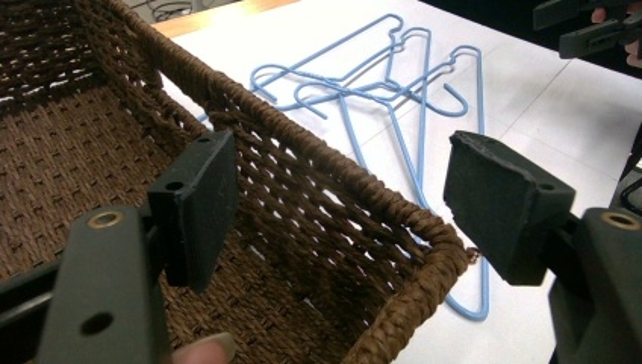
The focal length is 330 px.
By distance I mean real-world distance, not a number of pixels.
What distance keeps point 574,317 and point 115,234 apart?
99 mm

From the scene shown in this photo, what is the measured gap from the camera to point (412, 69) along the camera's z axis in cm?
42.8

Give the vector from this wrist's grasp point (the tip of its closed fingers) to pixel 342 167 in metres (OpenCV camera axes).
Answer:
(0.004, -0.001, 0.021)

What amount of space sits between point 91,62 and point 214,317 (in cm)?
29.4

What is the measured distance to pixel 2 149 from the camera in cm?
26.6

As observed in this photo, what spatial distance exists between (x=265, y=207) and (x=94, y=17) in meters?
0.23

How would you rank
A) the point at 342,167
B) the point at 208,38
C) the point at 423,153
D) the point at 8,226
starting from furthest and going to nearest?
the point at 208,38
the point at 423,153
the point at 8,226
the point at 342,167

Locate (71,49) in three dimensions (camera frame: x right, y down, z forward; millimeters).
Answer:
(-240, -128, 313)

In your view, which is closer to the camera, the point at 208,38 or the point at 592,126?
the point at 592,126

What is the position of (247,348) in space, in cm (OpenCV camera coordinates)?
(-4.1, 9.3, 18.4)

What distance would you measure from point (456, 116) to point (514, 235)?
12.24 inches

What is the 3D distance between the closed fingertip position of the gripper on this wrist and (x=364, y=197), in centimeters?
2.4

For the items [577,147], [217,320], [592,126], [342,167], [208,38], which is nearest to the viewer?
[342,167]

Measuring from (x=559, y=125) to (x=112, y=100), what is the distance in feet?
1.57

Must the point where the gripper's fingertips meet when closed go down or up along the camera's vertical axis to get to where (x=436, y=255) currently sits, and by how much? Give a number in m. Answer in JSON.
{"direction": "down", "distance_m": 0.027}

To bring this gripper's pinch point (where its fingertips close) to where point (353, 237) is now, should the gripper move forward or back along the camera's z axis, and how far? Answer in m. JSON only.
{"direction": "forward", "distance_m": 0.034}

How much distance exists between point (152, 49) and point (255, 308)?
0.574 ft

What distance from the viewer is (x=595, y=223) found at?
7.0 centimetres

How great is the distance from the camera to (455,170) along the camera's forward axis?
10.8cm

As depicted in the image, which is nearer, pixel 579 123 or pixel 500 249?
pixel 500 249

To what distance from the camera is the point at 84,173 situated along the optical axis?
0.843 feet

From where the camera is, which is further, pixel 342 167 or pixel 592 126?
pixel 592 126

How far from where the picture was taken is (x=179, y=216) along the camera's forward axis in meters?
0.07

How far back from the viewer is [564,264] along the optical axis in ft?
0.24

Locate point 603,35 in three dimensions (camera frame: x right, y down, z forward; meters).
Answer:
(0.255, -0.132, 0.295)

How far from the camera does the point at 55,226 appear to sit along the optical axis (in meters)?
0.22

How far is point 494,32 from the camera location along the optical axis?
20.83 inches
